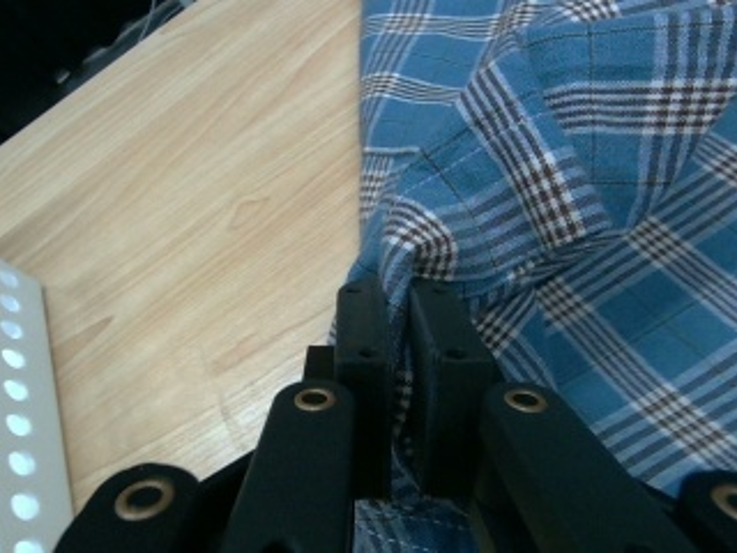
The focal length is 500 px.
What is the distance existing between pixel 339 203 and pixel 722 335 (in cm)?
12.8

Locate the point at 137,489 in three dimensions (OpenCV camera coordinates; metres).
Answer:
(-0.027, 0.025, 0.057)

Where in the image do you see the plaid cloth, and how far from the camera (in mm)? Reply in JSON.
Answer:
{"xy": [496, 231], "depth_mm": 122}

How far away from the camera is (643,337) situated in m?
0.119

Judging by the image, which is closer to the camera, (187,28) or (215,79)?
(215,79)

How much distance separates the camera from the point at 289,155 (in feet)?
0.712

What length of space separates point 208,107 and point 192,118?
1.0 centimetres

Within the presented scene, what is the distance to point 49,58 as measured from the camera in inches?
63.61

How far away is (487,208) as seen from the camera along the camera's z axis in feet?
0.402

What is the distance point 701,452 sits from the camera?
0.322 ft

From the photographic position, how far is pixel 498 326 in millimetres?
125

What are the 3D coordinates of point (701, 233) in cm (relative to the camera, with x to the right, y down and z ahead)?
(8.3, -1.1, 12.8)

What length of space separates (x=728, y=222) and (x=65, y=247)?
10.49 inches

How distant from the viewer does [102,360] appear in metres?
0.199

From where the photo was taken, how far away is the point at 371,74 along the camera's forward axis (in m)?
0.206

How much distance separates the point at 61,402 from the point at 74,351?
0.072 ft

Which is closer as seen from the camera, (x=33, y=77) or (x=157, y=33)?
(x=157, y=33)
